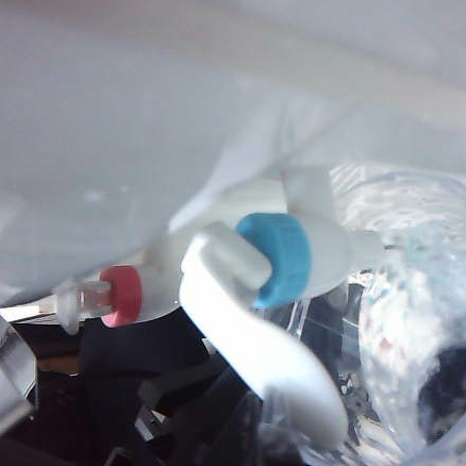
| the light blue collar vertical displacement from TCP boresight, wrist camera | up by 0.8cm |
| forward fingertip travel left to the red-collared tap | 8.8cm |
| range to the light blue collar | 12.0cm |
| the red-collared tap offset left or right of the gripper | left by 6.8cm |
